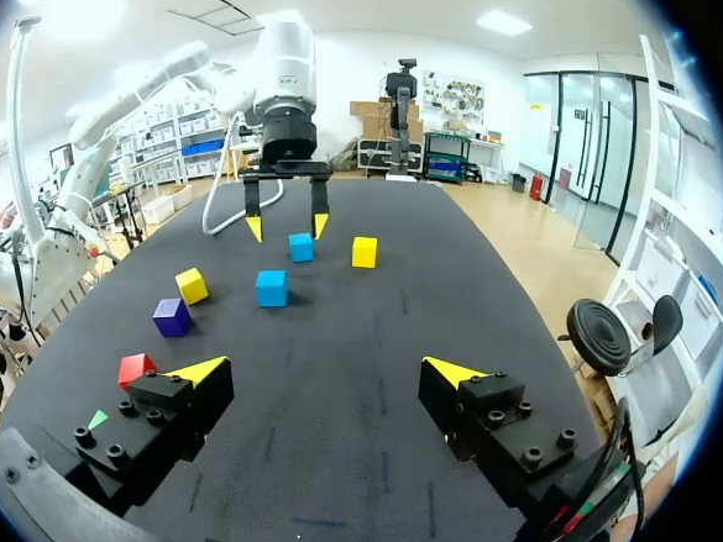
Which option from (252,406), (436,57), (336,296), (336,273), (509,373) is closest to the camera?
(252,406)

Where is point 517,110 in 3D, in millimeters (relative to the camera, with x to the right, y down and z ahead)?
(2978, -2927, 3524)

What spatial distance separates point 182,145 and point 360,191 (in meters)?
4.926

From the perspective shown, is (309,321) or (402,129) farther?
(402,129)

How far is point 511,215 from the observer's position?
9.105 ft

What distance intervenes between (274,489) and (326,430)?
0.061 metres

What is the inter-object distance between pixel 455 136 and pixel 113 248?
4973mm

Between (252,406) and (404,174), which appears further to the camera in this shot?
(404,174)

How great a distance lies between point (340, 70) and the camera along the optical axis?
3291 millimetres

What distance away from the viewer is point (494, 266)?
1.205ft

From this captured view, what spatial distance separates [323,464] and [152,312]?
0.268 meters

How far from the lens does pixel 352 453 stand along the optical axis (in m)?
0.151

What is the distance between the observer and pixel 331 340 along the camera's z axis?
0.797ft

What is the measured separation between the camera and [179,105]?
123.84 inches

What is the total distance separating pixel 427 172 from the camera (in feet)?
12.387

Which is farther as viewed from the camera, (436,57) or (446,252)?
(436,57)

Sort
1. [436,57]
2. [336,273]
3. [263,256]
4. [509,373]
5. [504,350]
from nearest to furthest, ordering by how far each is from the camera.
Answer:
[509,373]
[504,350]
[336,273]
[263,256]
[436,57]

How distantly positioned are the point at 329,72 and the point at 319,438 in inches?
180.60

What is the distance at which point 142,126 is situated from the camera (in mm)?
3200

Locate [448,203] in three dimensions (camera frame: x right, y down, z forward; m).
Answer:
(0.211, -0.162, 0.594)

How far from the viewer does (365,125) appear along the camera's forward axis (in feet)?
11.654

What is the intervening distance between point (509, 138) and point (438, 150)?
1.576 m

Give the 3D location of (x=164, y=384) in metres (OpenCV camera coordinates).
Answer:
(-0.060, 0.036, 0.058)
